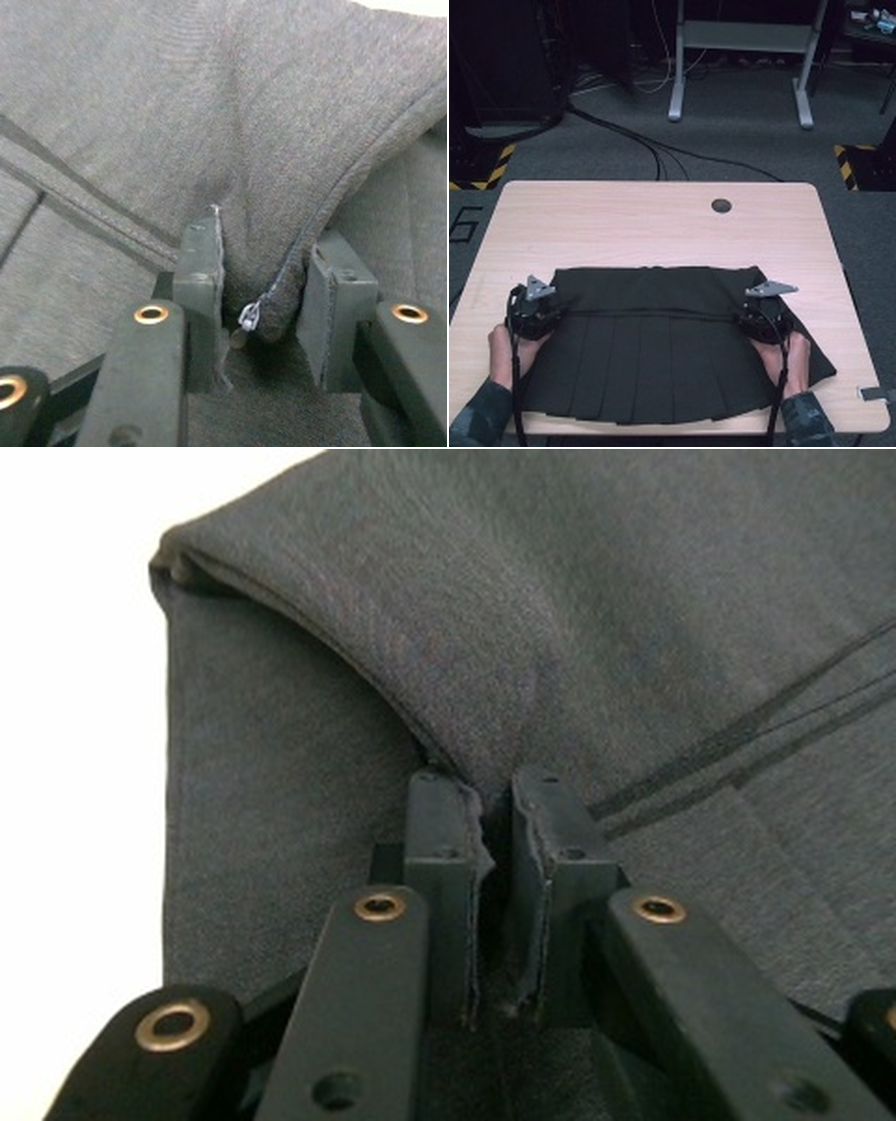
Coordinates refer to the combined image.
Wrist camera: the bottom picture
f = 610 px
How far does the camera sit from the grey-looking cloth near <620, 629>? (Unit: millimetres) 139
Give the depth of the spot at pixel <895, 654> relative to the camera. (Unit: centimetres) 14.2
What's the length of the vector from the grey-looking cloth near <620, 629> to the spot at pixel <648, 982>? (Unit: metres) 0.096
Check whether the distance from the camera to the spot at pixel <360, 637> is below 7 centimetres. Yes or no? no
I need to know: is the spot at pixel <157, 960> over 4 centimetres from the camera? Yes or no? yes
